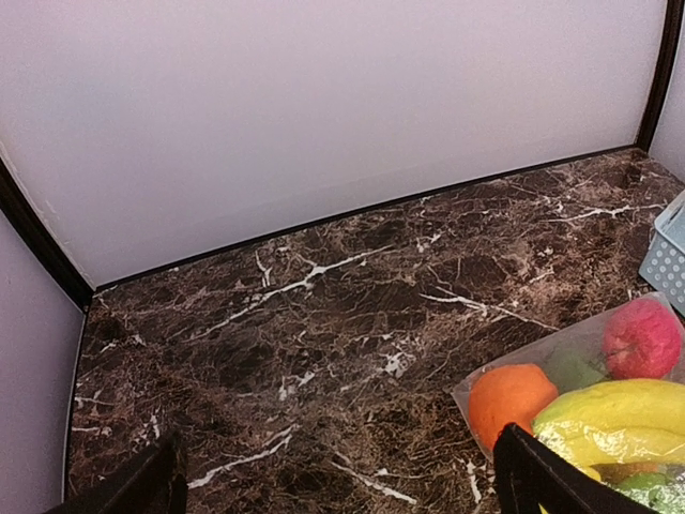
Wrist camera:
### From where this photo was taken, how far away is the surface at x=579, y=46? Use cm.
Estimated at 45 cm.

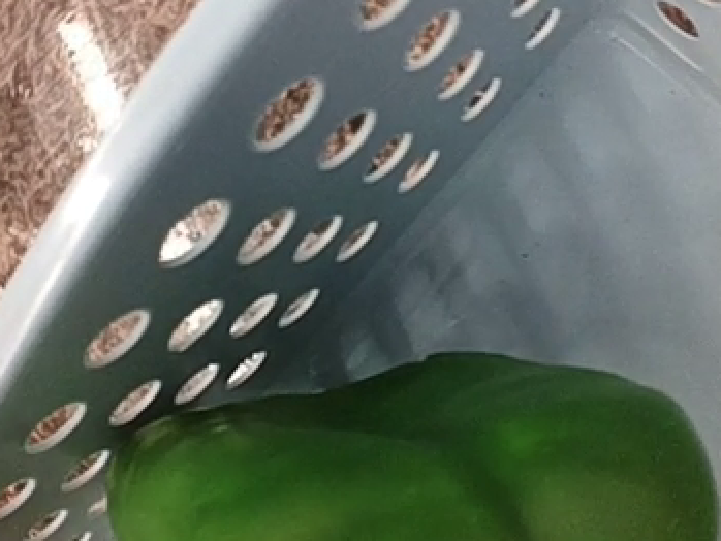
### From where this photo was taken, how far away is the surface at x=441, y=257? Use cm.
Estimated at 13 cm.

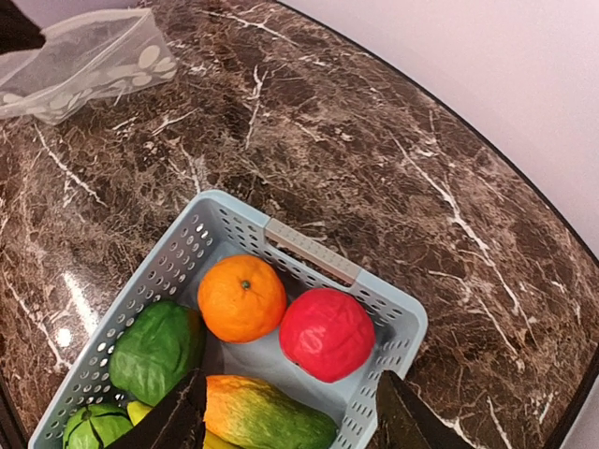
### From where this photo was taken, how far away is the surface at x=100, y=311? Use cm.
Estimated at 29 cm.

